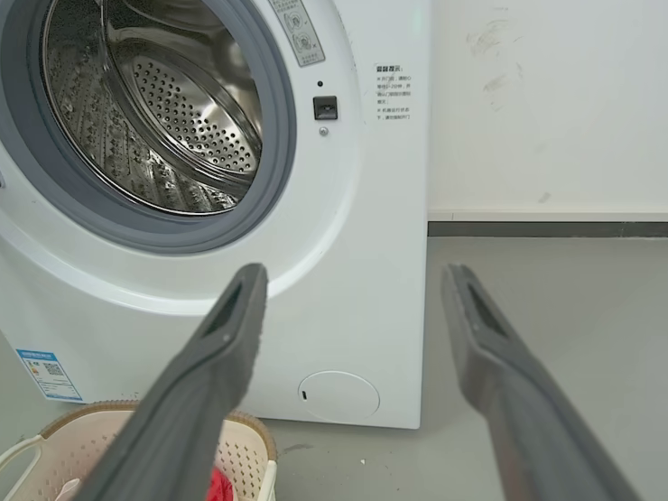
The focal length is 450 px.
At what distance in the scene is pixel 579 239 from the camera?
1082 millimetres

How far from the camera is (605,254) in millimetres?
1026

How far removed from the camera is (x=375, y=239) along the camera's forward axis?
474mm

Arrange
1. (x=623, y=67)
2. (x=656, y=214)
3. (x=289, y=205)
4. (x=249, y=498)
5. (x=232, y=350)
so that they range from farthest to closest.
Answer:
(x=656, y=214) → (x=623, y=67) → (x=249, y=498) → (x=289, y=205) → (x=232, y=350)

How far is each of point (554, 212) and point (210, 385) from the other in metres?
1.126

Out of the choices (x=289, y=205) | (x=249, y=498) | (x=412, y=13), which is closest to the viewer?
(x=412, y=13)

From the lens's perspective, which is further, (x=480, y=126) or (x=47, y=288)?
(x=480, y=126)

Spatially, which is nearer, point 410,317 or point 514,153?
point 410,317

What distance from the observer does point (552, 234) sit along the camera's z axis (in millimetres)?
1095

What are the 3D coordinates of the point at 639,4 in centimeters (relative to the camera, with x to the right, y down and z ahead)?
(57.9, -46.7, 81.4)

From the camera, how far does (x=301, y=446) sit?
675 mm

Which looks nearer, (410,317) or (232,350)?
(232,350)

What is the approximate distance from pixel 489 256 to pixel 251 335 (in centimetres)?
103.6

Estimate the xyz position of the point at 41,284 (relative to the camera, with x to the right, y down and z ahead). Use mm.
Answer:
(-388, 45, 593)

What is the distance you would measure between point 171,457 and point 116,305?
23.00 inches

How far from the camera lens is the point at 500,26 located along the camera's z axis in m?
0.873

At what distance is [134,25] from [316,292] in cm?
61.2

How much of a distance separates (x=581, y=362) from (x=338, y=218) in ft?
1.854

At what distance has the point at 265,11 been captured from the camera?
390 mm

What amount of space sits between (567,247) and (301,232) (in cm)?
81.7

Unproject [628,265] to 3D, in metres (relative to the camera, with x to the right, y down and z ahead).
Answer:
(0.660, 0.034, 0.976)

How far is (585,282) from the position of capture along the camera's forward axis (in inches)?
37.10

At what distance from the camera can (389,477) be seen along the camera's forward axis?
62.2cm
